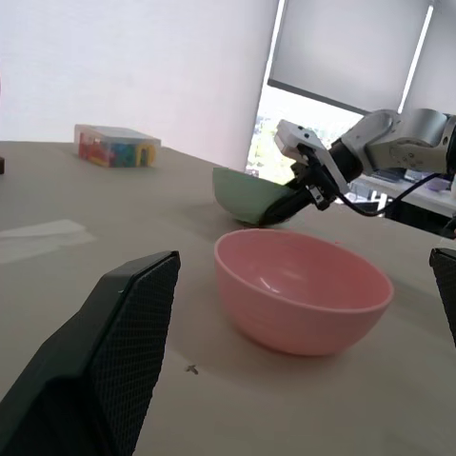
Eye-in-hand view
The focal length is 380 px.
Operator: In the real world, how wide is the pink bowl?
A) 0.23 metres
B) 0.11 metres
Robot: B
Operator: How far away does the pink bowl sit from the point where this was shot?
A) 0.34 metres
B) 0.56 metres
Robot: A
